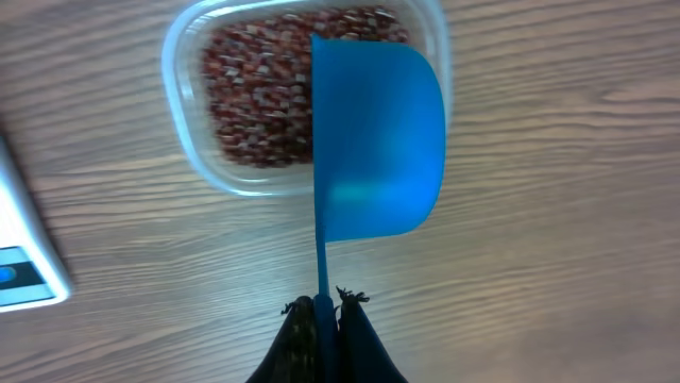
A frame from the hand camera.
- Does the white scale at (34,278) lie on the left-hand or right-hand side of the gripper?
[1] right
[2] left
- [2] left
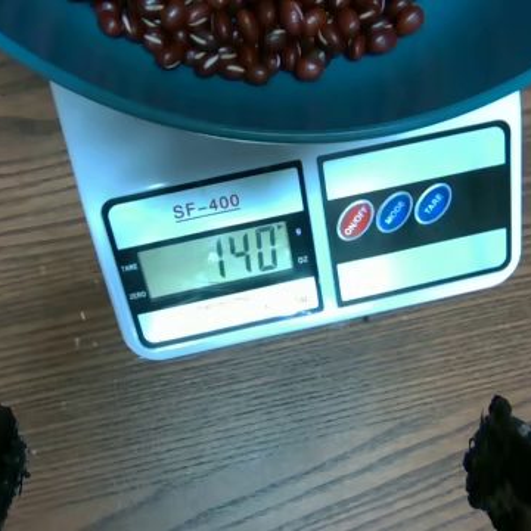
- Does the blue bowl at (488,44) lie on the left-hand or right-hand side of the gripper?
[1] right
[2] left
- [1] right
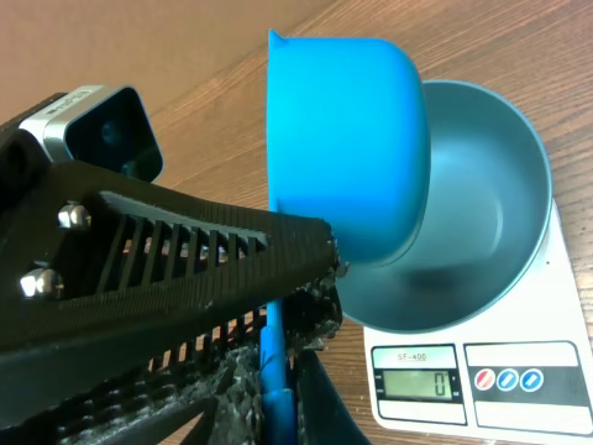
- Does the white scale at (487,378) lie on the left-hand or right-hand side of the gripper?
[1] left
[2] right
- [2] right
